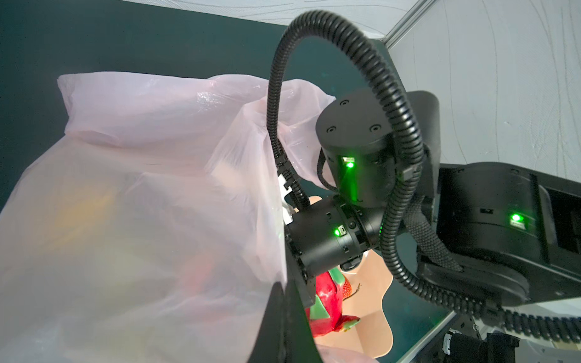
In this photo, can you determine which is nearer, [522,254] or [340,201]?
[522,254]

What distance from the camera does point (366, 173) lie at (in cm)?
12.9

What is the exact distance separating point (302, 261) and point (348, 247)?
0.038m

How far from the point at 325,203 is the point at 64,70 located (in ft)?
1.334

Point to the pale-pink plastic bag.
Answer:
[131, 222]

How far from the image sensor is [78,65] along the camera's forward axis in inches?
11.78

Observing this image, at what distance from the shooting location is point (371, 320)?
0.362 meters

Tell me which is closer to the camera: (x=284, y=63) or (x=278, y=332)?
(x=278, y=332)

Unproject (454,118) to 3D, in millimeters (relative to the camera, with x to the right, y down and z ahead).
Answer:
(467, -170, 614)

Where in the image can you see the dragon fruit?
[327,300]

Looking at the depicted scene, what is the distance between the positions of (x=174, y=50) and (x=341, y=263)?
1.404 feet

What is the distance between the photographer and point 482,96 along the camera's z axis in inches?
21.77

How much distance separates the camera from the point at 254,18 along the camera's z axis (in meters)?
0.474

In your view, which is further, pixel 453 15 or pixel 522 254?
pixel 453 15

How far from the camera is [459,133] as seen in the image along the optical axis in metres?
0.610

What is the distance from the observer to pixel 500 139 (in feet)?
1.776

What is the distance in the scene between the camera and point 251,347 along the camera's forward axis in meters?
0.191

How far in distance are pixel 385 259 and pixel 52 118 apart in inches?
16.37

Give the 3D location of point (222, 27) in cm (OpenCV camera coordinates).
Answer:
(-14.3, -30.0, 42.8)
